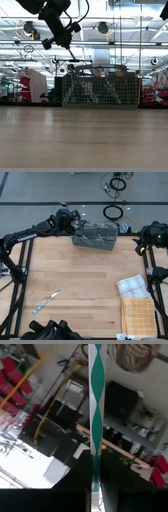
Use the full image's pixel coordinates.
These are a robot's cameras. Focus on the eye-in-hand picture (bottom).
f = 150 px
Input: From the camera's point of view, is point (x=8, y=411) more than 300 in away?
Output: no
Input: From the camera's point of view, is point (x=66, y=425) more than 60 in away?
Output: yes
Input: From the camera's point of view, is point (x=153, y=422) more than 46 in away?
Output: yes
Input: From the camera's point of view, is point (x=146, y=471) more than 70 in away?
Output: yes
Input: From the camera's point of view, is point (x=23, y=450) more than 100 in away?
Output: yes
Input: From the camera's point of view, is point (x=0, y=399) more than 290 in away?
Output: no
